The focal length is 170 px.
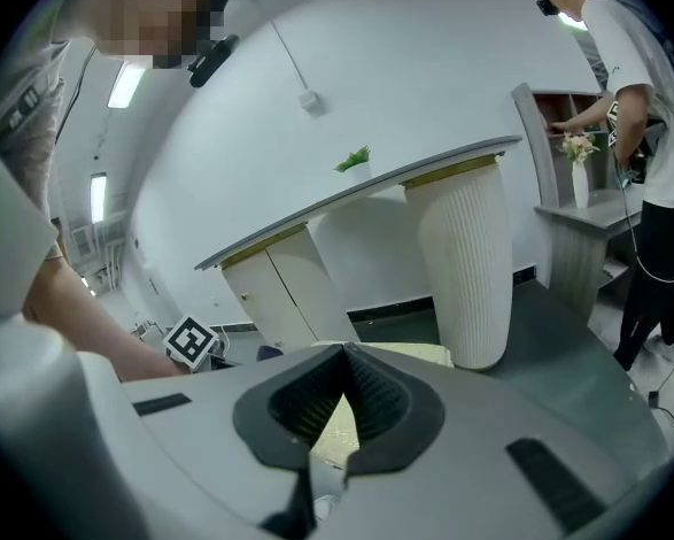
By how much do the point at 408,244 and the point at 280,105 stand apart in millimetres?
1062

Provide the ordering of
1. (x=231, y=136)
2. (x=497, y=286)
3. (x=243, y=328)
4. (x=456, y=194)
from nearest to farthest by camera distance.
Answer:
(x=456, y=194), (x=497, y=286), (x=231, y=136), (x=243, y=328)

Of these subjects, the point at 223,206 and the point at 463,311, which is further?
the point at 223,206

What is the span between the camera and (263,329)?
62.5 cm

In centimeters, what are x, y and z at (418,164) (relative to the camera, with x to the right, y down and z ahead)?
(15.7, -20.3, 28.4)

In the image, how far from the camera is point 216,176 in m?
1.02

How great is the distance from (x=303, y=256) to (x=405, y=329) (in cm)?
72.1

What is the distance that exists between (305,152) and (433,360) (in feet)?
3.34

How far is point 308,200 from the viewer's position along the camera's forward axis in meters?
0.92

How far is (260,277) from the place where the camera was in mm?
547

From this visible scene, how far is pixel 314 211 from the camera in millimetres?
395

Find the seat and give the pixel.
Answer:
(413, 355)

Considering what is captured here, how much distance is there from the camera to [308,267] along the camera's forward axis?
642 mm

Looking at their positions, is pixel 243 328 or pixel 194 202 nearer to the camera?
pixel 194 202

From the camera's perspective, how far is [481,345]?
1.542 feet

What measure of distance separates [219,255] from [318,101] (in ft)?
2.92

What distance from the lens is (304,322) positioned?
62.9 cm

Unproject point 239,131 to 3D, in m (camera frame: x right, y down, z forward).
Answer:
(-0.632, -0.872, 0.843)
